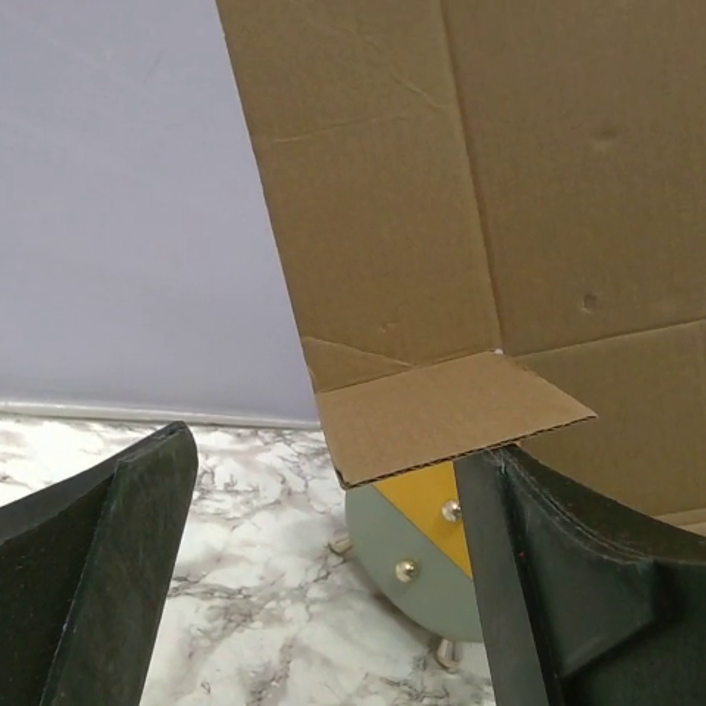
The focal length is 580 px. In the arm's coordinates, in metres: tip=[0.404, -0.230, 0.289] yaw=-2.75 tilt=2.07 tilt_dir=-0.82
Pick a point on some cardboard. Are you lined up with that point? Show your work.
Cardboard: pixel (540, 183)
Spot straight below the gripper: (323, 432)
Gap right in the picture ≈ 0.015 m
Gap up in the picture ≈ 0.021 m
Picture right, in the arm's axes = (cos(yaw), sin(yaw)) = (cos(-2.75), sin(-2.75)) = (-0.924, -0.382)
Picture up, in the arm's axes = (-sin(yaw), cos(yaw)) = (0.382, -0.924)
Move = gap right * picture right + gap up * picture up = 0.015 * (-0.924, -0.382) + 0.021 * (0.382, -0.924) = (-0.006, -0.025) m
Target = tip + move = (0.404, -0.230) + (-0.006, -0.025) = (0.398, -0.255) m
Distance to move = sqrt((-0.006)^2 + (-0.025)^2) = 0.026 m
Lined up (within 0.02 m)? 0.026 >= 0.02, so no
